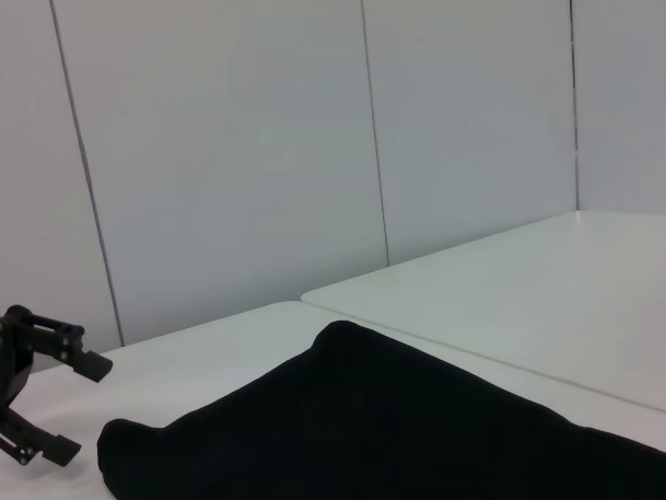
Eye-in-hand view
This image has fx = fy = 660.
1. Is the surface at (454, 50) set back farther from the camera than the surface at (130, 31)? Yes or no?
Yes
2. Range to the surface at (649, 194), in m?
About 1.035 meters from the camera.
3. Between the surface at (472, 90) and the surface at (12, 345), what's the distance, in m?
About 0.758 meters, straight-line.
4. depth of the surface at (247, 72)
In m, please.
It's about 0.829 meters away.
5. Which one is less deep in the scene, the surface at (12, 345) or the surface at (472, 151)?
Closer: the surface at (12, 345)
